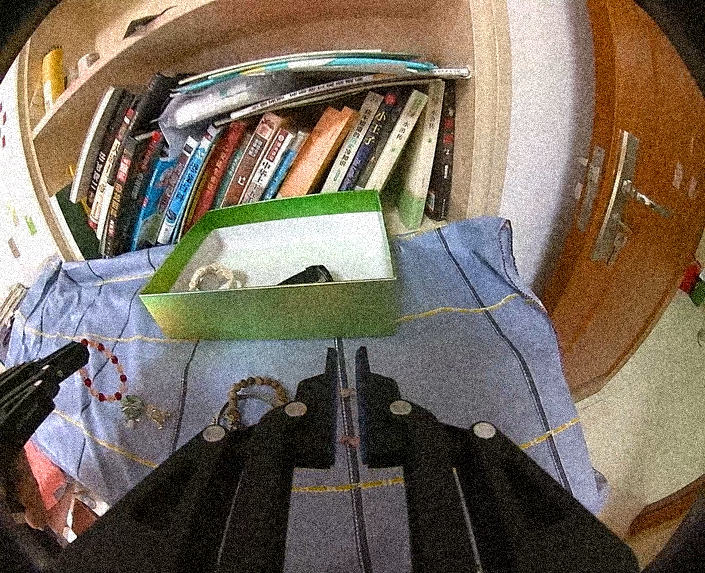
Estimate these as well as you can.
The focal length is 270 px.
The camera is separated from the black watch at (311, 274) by 0.309 m.
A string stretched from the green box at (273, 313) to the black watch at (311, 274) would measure 0.080 m.
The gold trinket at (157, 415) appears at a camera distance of 0.204 m.
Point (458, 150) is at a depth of 0.332 m.
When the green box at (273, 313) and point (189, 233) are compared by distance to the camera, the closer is the green box at (273, 313).
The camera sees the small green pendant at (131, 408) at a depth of 0.200 m.
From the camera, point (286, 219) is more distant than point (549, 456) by 0.257 m.
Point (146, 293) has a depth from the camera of 0.245 m.
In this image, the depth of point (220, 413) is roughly 0.211 m.
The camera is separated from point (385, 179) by 0.364 m.
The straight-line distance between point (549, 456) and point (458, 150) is 0.384 m.
